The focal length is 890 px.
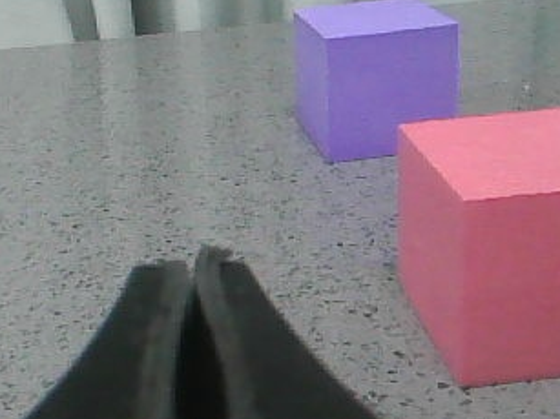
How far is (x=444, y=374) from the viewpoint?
0.273 m

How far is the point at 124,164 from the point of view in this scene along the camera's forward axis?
16.66 inches

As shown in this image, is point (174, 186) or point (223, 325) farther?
point (174, 186)

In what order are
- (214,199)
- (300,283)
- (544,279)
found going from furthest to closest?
1. (214,199)
2. (300,283)
3. (544,279)

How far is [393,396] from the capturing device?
26.5cm

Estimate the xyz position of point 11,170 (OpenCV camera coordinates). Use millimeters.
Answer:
(-129, -18, 422)

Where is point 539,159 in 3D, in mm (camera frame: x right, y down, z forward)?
(73, -15, 264)

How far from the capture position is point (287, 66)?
553mm

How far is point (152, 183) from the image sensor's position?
402 millimetres

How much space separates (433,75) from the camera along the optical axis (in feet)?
1.330

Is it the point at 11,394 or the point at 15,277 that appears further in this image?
the point at 15,277

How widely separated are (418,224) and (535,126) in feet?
0.155

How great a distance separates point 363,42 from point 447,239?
0.154 meters

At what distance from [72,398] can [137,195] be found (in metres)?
0.311

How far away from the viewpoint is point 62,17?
0.627 metres

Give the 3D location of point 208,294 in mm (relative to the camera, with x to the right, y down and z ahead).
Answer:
(-9, 10, 109)

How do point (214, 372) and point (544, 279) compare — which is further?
point (544, 279)

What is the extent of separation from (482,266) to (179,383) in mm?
166

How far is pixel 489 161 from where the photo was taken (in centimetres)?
26.4

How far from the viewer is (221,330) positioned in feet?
0.327

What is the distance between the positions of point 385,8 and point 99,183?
0.530 feet

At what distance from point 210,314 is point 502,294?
16.7 cm

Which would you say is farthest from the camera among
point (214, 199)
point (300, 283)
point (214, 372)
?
point (214, 199)
